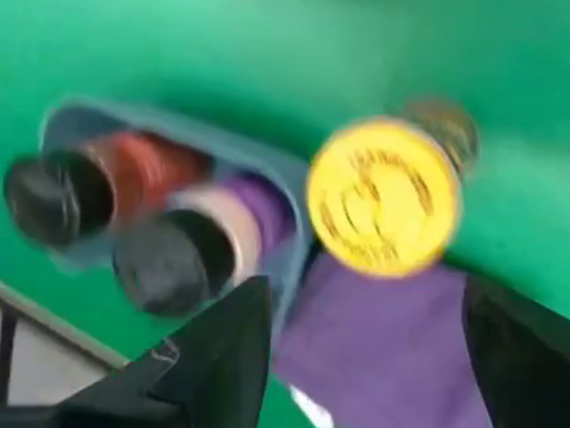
Input: distance from camera to the surface at (269, 124) (centimetres)? Format: JSON
Output: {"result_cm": 29.1}
Input: distance from camera to the surface at (292, 280) (centimetres)? Format: JSON
Output: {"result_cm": 24.8}
Input: distance from camera to the lid at (383, 197) (centimetres)? Format: JSON
Output: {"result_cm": 15.9}
Input: distance from camera to the surface at (258, 119) (centimetres)? Format: JSON
Output: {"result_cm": 29.3}
Input: distance from camera to the surface at (558, 138) (centimetres)? Format: JSON
Output: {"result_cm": 22.8}
